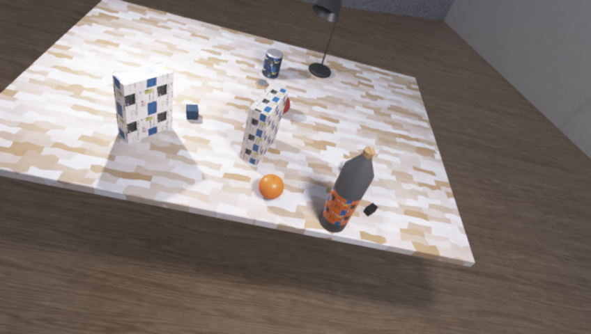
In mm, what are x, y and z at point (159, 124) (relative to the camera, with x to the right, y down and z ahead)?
(-447, -141, 1240)

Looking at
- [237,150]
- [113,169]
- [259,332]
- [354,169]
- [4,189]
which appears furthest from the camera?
[4,189]

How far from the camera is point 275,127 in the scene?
4.257 feet

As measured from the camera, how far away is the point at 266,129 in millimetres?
1168

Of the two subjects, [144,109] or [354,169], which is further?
[144,109]

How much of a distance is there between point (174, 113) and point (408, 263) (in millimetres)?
1483

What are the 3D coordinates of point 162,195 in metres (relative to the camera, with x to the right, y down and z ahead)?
(-0.385, 0.084, 1.091)

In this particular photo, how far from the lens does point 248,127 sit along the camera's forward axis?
1.18 m

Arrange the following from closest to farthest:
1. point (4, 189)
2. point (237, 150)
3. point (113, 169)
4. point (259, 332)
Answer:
point (113, 169) → point (237, 150) → point (259, 332) → point (4, 189)

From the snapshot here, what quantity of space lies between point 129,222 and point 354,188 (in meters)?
1.30

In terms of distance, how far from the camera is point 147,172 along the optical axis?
3.725 ft

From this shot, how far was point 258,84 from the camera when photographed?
160.2 centimetres

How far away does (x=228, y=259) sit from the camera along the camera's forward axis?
184.0 centimetres

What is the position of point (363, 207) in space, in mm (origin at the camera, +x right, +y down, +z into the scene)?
(226, 136, 1257)

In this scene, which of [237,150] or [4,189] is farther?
[4,189]

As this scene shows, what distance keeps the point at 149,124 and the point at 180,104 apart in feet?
0.69

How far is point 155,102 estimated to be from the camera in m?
1.17

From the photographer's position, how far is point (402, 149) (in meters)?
1.53

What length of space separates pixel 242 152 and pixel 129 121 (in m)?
0.35

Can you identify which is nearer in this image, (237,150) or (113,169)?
(113,169)

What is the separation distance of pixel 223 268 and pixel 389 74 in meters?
1.29

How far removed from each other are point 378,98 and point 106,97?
1140 millimetres

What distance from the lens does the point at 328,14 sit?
4.785 ft
